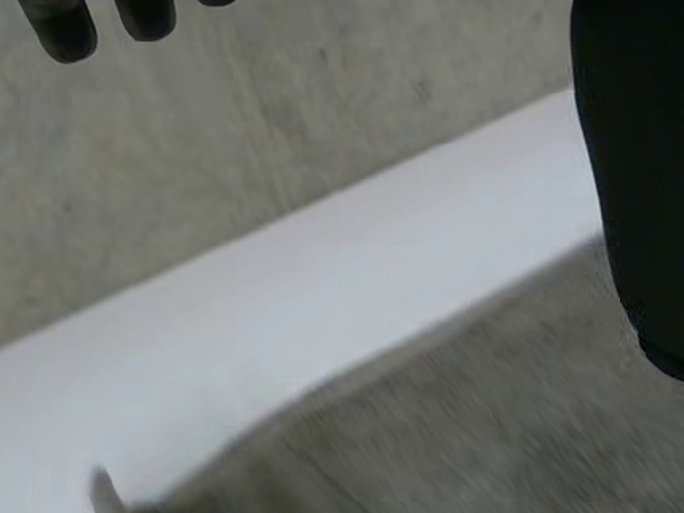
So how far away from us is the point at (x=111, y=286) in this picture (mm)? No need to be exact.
around 635 mm
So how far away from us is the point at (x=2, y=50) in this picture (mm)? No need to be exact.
around 549 mm
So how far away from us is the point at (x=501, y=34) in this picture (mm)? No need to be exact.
around 783 mm
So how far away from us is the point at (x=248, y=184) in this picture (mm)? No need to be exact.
around 678 mm
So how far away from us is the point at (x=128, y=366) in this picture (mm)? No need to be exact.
around 515 mm
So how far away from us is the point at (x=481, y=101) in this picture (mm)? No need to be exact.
around 791 mm
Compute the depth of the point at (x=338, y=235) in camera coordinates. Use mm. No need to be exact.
around 620 mm
